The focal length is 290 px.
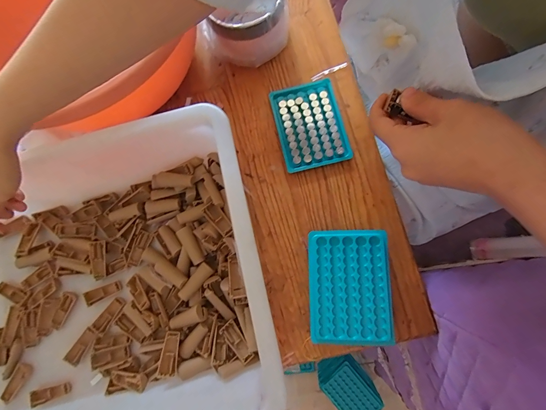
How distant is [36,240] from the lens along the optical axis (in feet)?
1.341

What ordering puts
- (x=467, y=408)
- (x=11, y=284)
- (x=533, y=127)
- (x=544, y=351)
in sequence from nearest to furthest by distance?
(x=544, y=351)
(x=533, y=127)
(x=467, y=408)
(x=11, y=284)

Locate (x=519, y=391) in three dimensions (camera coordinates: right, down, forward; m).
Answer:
(0.189, 0.143, 0.221)

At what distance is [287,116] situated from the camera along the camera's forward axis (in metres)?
0.428

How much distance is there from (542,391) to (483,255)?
0.297 meters

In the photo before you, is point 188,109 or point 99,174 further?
point 99,174

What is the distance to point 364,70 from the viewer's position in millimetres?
277

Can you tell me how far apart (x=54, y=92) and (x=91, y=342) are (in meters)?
0.315

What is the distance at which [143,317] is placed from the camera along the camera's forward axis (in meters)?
0.367

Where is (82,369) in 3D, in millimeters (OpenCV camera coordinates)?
(-249, 215, 376)

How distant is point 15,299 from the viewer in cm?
40.2

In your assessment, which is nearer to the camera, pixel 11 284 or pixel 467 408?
pixel 467 408

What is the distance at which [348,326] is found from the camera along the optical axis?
0.333 meters

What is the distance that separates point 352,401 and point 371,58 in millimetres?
743

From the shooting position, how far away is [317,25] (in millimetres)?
465

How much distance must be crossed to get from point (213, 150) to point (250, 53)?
0.541ft

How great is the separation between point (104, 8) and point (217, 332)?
33.6 centimetres

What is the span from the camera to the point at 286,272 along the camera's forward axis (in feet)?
1.288

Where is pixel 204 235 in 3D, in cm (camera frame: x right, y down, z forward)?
(-8.8, 3.9, 36.7)

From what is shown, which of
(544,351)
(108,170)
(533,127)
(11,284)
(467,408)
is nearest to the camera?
(544,351)

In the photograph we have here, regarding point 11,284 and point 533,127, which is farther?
point 11,284

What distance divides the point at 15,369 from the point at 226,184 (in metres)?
0.385

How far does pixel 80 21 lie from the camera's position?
0.215m
